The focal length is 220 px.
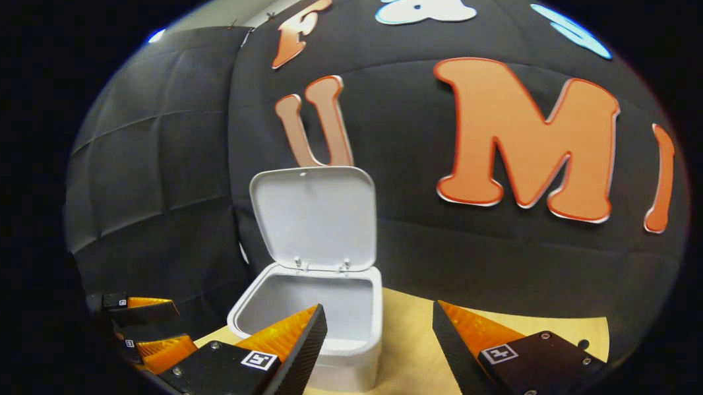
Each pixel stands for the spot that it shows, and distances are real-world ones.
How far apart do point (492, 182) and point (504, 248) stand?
6.41 inches

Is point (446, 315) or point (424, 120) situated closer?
point (446, 315)

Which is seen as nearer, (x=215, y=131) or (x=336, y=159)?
(x=336, y=159)

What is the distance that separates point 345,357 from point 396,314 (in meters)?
0.43

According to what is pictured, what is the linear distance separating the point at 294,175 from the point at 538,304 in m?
0.64

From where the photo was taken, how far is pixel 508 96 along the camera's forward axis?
242 millimetres

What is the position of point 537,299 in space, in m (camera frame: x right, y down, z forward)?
(0.457, 0.276, 0.310)

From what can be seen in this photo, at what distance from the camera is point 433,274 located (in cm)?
48.1

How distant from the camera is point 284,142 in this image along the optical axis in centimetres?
60.7

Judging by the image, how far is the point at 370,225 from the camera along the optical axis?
307 mm

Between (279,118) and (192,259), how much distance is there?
670 mm

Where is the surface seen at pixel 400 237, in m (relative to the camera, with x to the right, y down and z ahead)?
(0.118, 0.108, 0.492)

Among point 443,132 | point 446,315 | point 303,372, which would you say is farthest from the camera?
point 443,132

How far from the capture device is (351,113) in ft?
1.46

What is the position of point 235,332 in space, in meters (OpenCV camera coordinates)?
(-0.156, 0.189, 0.188)

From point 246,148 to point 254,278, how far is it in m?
0.66

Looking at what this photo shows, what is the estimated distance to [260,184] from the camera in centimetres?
30.6

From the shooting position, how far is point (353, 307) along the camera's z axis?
0.35 meters

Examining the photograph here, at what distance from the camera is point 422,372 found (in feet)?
1.00

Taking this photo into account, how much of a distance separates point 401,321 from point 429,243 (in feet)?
0.93

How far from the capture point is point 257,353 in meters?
0.07

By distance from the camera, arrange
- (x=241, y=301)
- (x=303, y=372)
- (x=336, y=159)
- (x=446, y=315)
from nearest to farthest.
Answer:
(x=303, y=372) → (x=446, y=315) → (x=241, y=301) → (x=336, y=159)

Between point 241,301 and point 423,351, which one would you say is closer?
point 241,301
